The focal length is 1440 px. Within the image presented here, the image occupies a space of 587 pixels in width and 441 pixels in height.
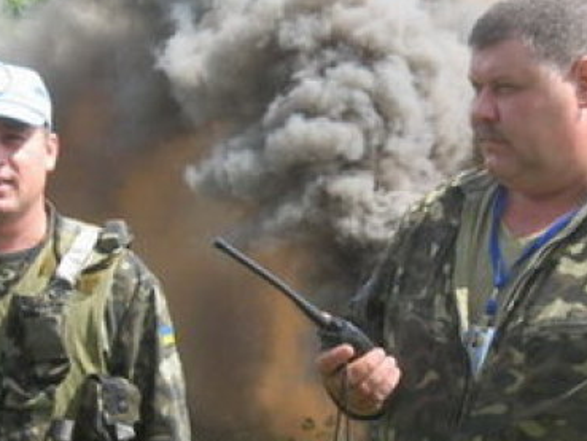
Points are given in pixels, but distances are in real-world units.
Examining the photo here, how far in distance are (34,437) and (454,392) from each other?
0.96 m

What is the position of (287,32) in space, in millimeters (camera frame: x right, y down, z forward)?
(-46, -1380, 10594)

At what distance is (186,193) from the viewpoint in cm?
1208

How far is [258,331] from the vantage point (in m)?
11.8

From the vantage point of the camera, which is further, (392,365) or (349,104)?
(349,104)

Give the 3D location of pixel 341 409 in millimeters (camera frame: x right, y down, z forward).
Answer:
(87, 345, 2614)

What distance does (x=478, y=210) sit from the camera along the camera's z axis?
8.64ft

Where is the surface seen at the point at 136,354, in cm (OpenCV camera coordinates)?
(-33, 28, 305)

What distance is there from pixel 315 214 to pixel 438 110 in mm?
1382

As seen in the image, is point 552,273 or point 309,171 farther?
point 309,171

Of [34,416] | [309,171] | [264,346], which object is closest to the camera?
[34,416]

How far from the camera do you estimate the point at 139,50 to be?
11886 millimetres

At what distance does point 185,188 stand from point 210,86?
60.0 inches

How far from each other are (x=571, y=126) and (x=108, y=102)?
10091 millimetres

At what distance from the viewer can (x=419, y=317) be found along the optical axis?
254cm

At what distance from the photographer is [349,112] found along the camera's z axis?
10144 millimetres

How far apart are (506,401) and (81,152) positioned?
1033 cm

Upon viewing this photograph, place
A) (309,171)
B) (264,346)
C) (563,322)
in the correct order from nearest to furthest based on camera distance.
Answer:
(563,322) → (309,171) → (264,346)

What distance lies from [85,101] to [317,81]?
2.91m

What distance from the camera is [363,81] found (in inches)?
403

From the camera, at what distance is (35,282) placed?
9.93 feet

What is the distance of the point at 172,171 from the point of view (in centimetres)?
1217

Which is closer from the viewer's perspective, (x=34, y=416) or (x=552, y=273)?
(x=552, y=273)
